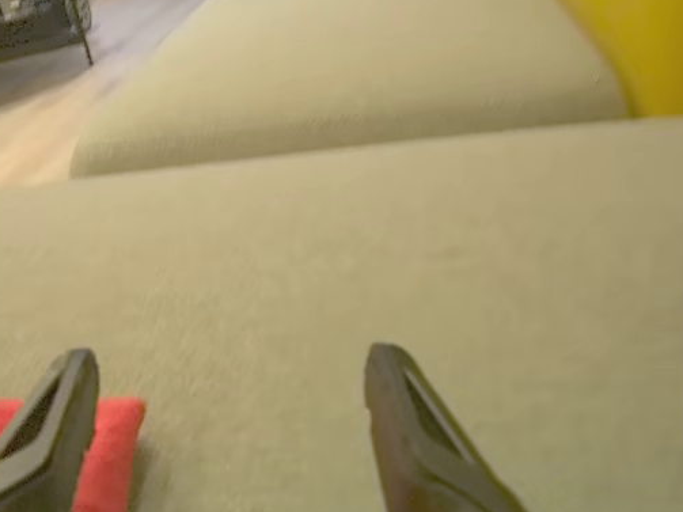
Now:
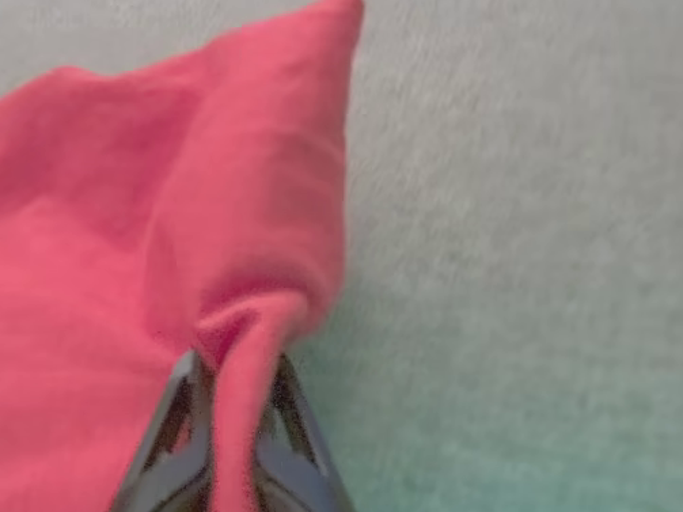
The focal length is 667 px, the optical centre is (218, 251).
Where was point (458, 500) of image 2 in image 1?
out of view
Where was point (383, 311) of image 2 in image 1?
[130, 485]
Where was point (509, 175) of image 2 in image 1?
[200, 400]
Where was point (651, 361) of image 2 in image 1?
[255, 490]
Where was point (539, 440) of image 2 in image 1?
out of view
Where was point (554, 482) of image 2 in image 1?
out of view
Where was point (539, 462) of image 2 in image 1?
out of view
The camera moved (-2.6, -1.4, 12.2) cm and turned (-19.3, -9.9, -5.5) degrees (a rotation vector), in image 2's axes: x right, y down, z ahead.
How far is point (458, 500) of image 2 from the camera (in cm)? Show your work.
Match in image 1: out of view, so can't triangulate
Depth by eye ≈ 10.9 cm
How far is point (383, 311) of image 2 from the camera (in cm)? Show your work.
Match in image 1: (130, 485)
Lens distortion: small
Without the rotation = (130, 485) rotated by (19.3, 9.9, 5.5) degrees = (238, 247)
Shift in x = 238 - 383 = -145 px
Pixels from centre = 238 - 218 = 20 px
Depth = (focal length × move right - pixels from centre × move ahead) / shift = (667 × (-2.6) - 20 × 12.2) / (-145) = (-1734.2 - 244) / (-145) = -1978.2 / (-145) = 13.6 cm
